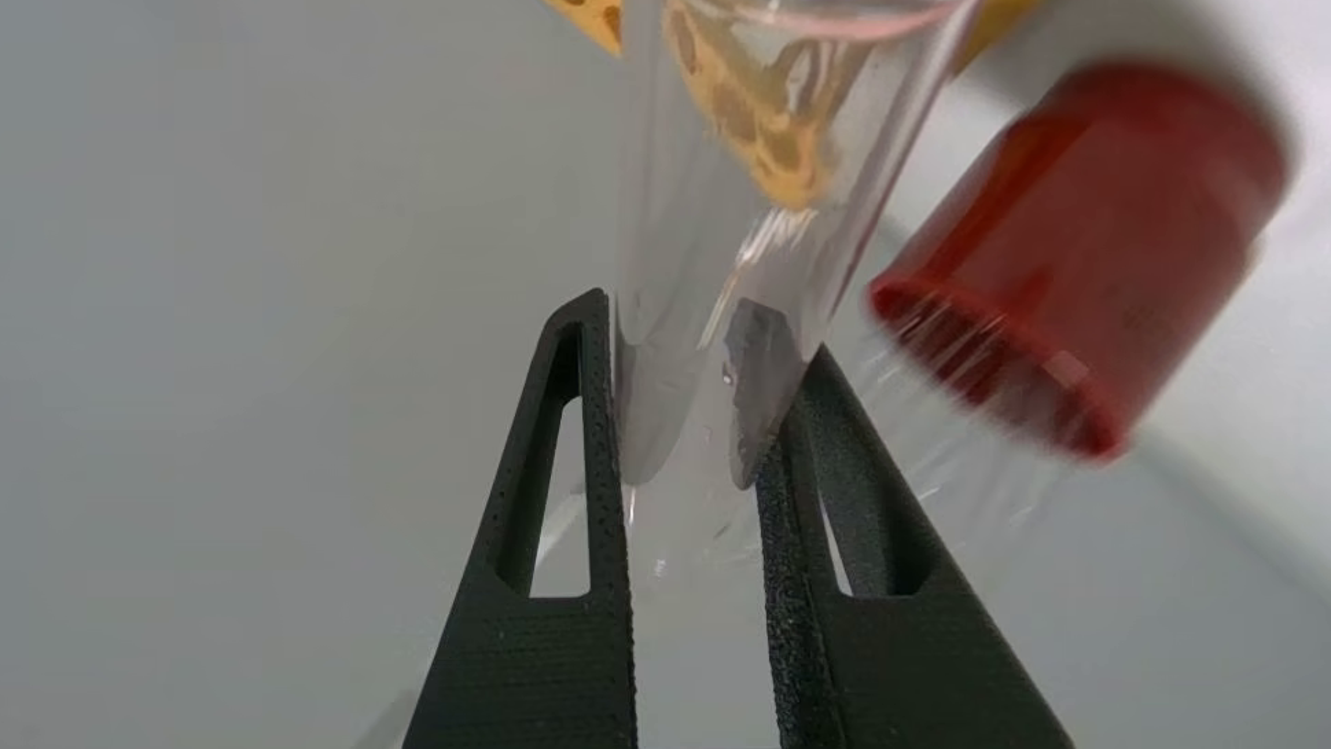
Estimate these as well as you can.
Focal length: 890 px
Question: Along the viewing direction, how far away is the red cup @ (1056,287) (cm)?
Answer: about 22 centimeters

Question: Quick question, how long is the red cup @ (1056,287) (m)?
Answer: about 0.11 meters

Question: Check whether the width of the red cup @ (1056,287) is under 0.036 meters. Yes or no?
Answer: no

